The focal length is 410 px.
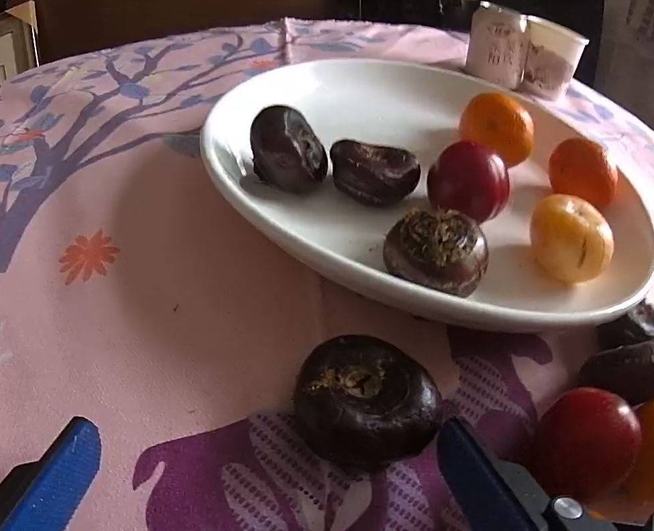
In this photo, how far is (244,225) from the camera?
19.2 centimetres

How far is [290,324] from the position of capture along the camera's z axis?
0.15m

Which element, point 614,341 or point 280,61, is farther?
point 280,61

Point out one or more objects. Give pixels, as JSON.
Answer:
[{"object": "dark round water chestnut", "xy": [367, 399]}, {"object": "white oval ceramic plate", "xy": [341, 242]}]

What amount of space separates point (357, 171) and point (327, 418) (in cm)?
11.2

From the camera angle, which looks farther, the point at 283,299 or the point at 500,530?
the point at 283,299

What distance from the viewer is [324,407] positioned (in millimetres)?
112

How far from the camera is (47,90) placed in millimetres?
345

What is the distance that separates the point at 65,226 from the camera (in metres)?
0.19

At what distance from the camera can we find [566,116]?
14.08 inches

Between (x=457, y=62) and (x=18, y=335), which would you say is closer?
(x=18, y=335)

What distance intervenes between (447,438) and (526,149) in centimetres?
18.5

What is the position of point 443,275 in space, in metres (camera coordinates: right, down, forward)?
(0.040, 0.003, 0.140)

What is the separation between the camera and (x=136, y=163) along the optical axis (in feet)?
0.76

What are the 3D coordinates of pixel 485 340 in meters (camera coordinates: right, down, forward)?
(0.065, 0.029, 0.157)

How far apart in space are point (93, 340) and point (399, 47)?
47.1cm

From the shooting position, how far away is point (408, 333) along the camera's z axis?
6.15 inches

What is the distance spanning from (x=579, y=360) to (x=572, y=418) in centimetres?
6.3
